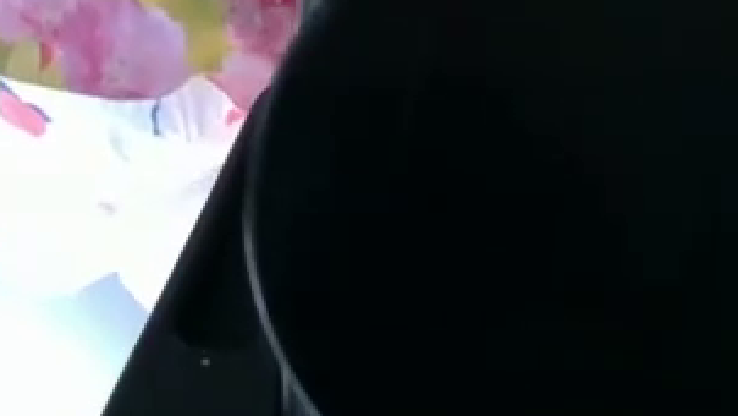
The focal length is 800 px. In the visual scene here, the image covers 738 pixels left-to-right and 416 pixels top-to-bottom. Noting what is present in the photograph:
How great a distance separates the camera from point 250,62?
32.2 centimetres

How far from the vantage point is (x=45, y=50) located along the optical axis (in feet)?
0.958

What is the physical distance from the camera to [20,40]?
0.950 feet

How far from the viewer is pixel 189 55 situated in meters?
0.308
